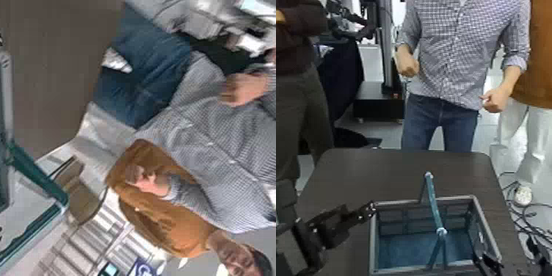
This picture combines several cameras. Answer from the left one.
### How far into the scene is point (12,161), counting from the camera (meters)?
0.333 meters

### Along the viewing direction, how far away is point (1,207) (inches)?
16.4 inches

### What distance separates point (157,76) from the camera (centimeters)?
87.8 centimeters

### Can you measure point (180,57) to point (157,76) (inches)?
3.9 inches

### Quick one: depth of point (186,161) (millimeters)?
908 millimeters

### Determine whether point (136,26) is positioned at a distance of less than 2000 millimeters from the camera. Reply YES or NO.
YES

